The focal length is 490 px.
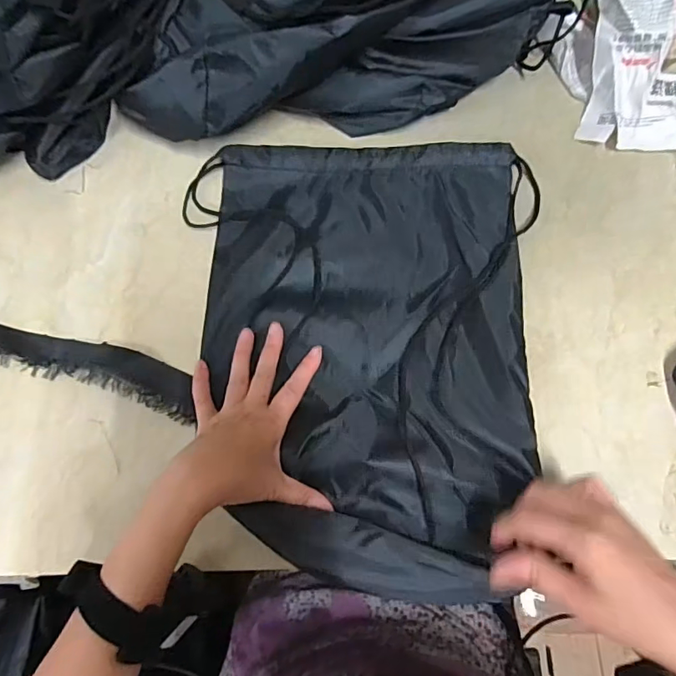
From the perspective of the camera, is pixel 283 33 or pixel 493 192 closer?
pixel 283 33

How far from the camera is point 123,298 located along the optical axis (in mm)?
447

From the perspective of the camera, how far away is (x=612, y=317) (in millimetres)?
432

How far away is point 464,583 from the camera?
0.343 metres

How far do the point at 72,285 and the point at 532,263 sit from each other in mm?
423

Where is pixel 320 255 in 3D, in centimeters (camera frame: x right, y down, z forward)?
(-1.6, -7.4, 45.2)

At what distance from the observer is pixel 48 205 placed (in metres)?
0.485

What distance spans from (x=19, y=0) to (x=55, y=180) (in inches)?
6.44

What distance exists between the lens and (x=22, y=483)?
399 millimetres

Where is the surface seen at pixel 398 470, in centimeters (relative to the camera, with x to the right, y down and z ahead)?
(4.6, 10.2, 36.6)

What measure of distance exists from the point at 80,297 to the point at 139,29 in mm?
229

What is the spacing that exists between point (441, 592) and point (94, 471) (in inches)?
11.47

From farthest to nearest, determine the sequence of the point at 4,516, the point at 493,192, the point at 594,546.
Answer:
the point at 493,192 > the point at 4,516 > the point at 594,546

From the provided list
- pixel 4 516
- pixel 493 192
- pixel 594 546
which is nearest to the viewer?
pixel 594 546

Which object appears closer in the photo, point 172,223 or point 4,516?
point 4,516

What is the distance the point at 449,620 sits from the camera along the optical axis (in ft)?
1.509

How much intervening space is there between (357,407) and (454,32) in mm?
345

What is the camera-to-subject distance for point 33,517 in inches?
15.28

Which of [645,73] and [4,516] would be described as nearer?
[4,516]

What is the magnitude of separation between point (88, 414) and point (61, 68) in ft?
0.954

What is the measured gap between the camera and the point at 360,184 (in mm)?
477

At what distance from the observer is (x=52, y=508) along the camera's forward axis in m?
0.390

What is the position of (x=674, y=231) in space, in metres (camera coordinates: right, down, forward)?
(0.314, -0.098, 0.458)
